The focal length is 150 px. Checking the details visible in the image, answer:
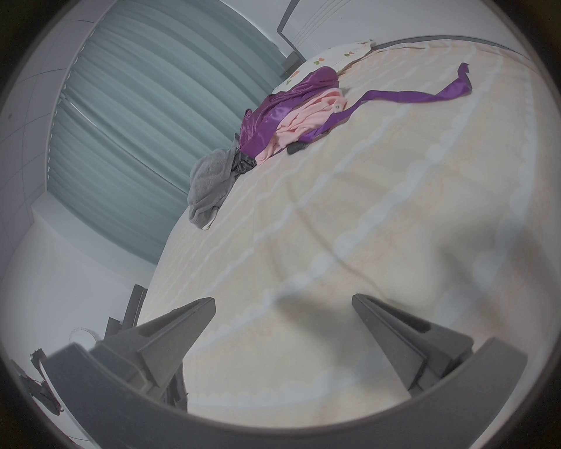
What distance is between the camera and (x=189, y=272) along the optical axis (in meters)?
0.318

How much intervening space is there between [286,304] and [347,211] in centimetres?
9.2

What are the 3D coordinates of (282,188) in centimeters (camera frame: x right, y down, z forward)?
(0.4, -5.2, 21.3)

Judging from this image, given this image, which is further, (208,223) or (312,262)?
(208,223)

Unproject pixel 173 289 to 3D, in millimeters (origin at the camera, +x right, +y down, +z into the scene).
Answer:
(-305, 185, 359)

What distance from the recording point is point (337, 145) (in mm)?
179

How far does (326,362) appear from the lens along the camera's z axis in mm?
72

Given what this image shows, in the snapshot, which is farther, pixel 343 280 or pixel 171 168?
pixel 171 168

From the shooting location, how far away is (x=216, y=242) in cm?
28.4

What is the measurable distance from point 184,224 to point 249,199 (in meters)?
0.726

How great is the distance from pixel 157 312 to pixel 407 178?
694 mm

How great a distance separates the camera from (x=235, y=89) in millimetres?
1014

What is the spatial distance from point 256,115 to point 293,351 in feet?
1.275

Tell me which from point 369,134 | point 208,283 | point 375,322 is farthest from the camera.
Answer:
point 208,283

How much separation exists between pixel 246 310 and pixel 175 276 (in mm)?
398

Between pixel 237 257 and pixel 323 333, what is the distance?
14.9 cm

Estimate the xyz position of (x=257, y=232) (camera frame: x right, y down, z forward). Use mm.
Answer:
(-30, 10, 200)

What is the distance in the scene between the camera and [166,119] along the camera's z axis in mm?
1012

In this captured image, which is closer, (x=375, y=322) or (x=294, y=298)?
(x=375, y=322)

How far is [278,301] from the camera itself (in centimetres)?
12.2

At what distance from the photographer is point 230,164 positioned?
0.415 m

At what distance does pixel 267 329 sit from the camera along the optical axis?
11.3 cm

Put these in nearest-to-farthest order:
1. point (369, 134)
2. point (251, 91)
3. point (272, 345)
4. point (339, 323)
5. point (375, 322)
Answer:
point (375, 322) < point (339, 323) < point (272, 345) < point (369, 134) < point (251, 91)
